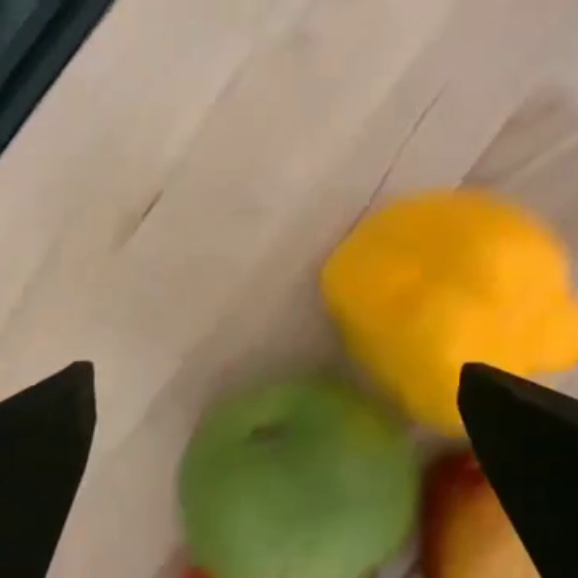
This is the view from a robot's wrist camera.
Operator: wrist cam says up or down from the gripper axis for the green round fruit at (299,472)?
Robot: Down.
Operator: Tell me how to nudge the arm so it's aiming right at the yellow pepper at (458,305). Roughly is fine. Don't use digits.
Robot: Fifty-three millimetres right, then zero millimetres up.
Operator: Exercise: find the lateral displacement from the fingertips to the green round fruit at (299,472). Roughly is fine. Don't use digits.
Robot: Eight millimetres right.
